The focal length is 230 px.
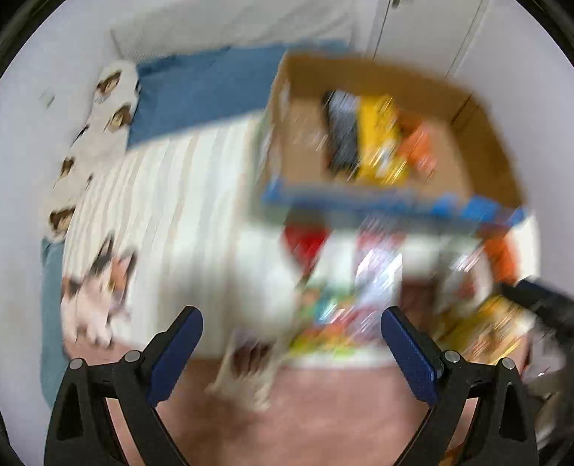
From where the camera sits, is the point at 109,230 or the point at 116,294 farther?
the point at 109,230

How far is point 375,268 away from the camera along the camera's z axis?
0.241 meters

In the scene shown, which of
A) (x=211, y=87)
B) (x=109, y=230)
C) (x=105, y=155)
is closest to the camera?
(x=109, y=230)

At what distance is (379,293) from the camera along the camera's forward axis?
0.232 m

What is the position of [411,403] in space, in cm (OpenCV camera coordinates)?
(15.1, 20.5, 18.9)

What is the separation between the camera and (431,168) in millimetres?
275

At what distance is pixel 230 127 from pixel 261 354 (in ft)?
0.987

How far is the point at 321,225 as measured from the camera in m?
0.245

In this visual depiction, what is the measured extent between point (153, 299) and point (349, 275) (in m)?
0.222

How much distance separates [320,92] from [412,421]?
1.669 ft

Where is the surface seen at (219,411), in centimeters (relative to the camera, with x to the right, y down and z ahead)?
(-7.9, 20.4, 19.6)

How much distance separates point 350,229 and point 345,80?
25.5 cm

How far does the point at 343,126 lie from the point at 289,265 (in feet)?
0.628

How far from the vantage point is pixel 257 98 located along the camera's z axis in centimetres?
84.9

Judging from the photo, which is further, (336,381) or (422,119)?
(422,119)

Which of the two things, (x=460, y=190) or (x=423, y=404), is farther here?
(x=460, y=190)

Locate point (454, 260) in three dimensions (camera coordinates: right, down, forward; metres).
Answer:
(0.216, 0.033, 0.236)

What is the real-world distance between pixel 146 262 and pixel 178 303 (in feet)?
0.213

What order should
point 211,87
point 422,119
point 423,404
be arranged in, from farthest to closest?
point 211,87 > point 422,119 > point 423,404

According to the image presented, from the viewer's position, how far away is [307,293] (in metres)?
0.235

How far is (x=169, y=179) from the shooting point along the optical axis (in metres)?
0.275

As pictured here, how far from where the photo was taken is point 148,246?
24.1 cm

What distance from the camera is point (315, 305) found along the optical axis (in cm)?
23.0
